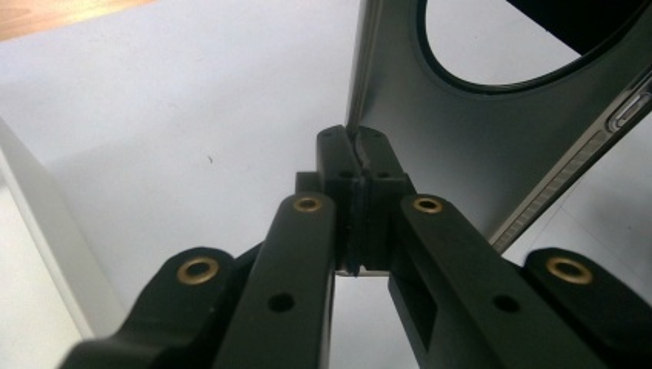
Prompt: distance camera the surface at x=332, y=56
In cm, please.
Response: Close to 33.3 cm.

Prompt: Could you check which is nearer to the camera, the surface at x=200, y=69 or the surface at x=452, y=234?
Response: The surface at x=452, y=234, by the look of it.

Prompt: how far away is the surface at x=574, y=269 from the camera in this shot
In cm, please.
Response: Estimated at 6.3 cm.

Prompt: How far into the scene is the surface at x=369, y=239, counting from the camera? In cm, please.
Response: Depth: 9.1 cm.

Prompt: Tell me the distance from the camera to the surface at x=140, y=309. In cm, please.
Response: The depth is 5.5 cm.

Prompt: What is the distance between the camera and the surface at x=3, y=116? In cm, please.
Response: Approximately 23.3 cm.

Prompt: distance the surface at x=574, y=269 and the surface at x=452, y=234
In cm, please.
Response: I get 2.3 cm.

